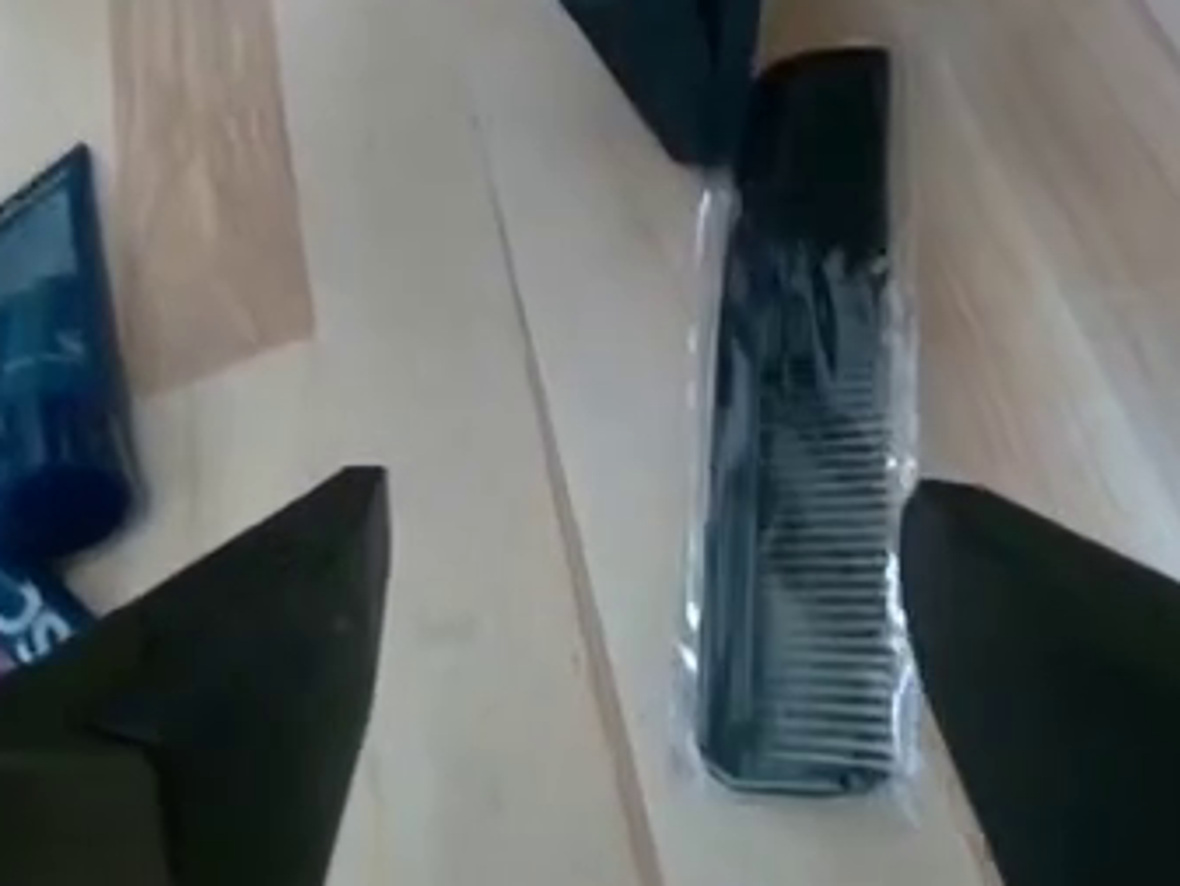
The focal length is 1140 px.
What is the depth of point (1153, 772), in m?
0.068
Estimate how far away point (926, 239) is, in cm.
19.3
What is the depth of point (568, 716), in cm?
18.3
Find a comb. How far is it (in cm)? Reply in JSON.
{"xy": [803, 635], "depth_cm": 17.5}
